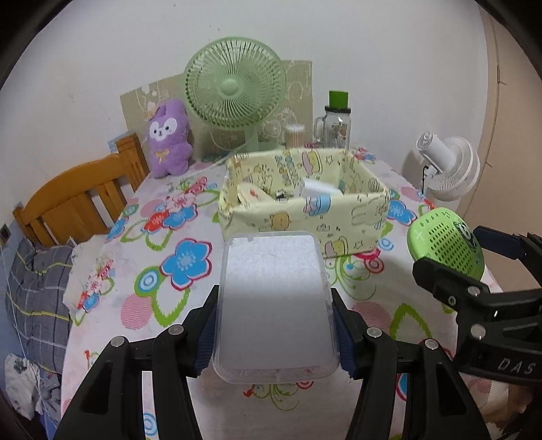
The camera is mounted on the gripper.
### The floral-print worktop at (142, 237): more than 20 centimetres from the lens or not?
Yes

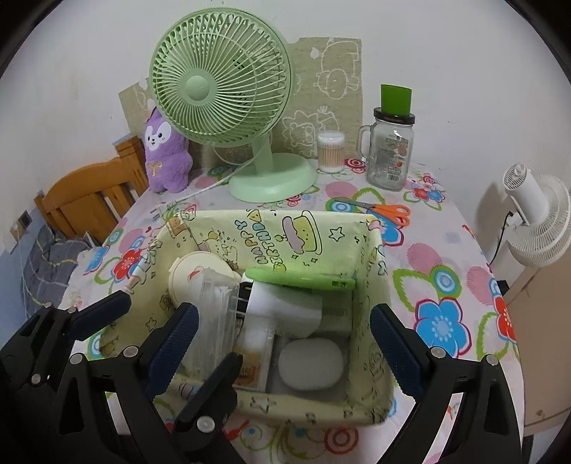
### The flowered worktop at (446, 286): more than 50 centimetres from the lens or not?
No

